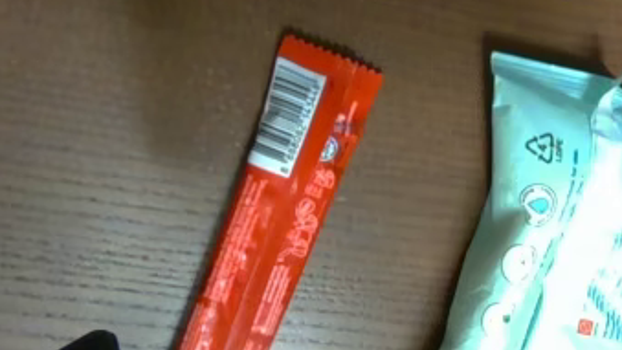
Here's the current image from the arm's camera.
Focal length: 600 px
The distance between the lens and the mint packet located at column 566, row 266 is 185mm.
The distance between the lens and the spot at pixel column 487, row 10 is 189mm.
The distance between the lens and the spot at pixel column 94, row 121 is 182mm.
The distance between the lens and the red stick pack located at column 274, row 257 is 189mm.
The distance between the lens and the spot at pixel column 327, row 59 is 181mm.
